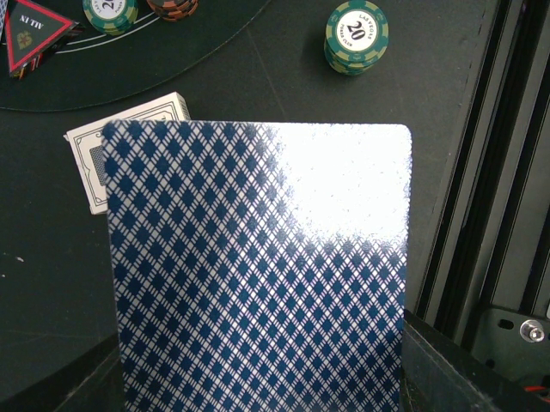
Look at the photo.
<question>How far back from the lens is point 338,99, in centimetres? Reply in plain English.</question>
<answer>The estimated depth of point 338,99 from the camera is 24.9 cm.</answer>
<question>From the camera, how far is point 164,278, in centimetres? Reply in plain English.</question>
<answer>The z-distance from the camera to point 164,278 is 6.6 cm.</answer>
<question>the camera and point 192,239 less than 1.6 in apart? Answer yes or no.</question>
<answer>No.</answer>
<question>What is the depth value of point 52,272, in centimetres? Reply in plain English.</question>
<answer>The range from the camera to point 52,272 is 27.2 cm.</answer>
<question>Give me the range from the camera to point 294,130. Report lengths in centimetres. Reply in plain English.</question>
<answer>Point 294,130 lies at roughly 6.8 cm from the camera.</answer>
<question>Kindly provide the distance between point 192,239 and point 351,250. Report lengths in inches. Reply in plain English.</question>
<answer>Going straight from point 192,239 to point 351,250 covers 1.3 in.</answer>
